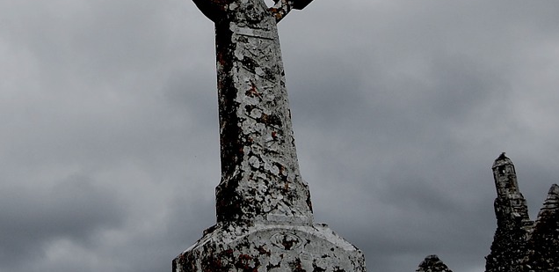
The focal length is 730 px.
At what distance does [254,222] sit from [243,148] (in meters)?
0.45

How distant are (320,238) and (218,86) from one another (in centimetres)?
115

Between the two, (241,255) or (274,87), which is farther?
(274,87)

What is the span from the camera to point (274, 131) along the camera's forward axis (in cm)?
439

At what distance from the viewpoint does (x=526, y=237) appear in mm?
21217

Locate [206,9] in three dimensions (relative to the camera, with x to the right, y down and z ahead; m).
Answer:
(-0.48, -0.83, 4.74)

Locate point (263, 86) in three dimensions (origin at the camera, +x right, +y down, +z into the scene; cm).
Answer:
(-10, -30, 450)

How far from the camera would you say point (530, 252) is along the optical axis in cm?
1894

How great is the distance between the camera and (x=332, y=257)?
13.6ft

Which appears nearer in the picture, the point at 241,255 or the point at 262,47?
the point at 241,255

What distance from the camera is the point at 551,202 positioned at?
18.9 m

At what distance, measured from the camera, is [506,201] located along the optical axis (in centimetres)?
2520

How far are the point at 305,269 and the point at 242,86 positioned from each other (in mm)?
1147

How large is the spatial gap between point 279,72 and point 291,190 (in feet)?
2.63

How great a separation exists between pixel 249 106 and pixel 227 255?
0.97 m

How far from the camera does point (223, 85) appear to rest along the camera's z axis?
451 cm

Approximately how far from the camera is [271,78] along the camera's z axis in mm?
4572

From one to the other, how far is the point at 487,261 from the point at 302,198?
22644 millimetres

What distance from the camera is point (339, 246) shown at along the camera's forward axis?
13.8 feet

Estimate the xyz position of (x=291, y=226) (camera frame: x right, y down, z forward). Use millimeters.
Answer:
(59, 499, 4111)
